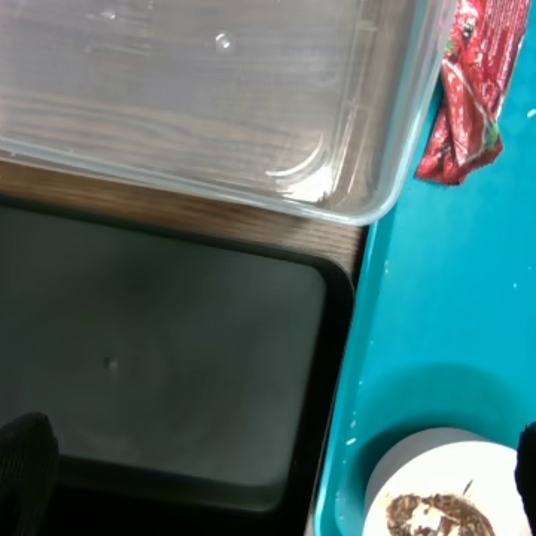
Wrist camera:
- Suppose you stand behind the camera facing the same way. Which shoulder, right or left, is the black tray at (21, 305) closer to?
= left
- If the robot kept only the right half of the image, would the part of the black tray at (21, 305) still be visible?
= no
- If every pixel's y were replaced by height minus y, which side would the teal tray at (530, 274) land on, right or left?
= right
